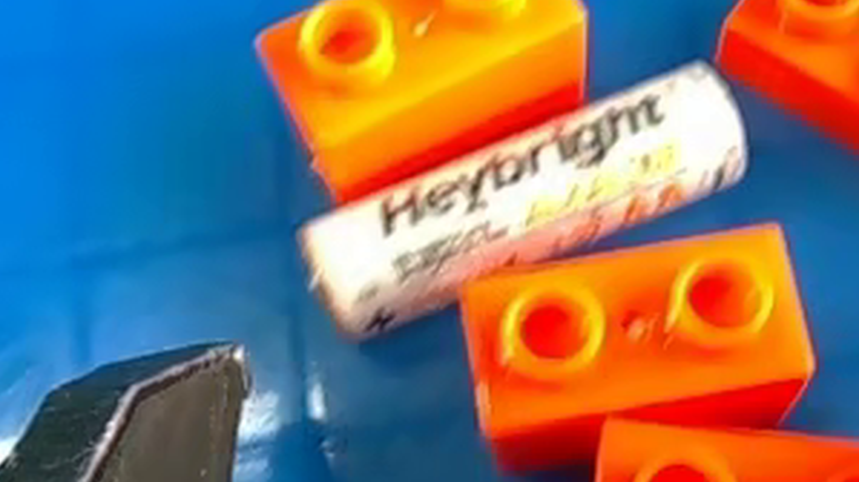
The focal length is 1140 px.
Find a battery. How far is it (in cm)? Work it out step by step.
Position in the image: (630, 159)
Edges: (316, 289), (737, 111)
Apparent size = sqrt((737 - 316)^2 + (289 - 111)^2) = 457 px
Actual size ≈ 4.9 cm
Distance = focal length * actual size / apparent size = 1140 * 4.9 / 457 = 12.2 cm
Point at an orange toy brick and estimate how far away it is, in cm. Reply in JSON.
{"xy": [848, 47], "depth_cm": 12.7}
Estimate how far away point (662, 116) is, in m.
0.12
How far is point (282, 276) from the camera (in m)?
0.13
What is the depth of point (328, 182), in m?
0.13
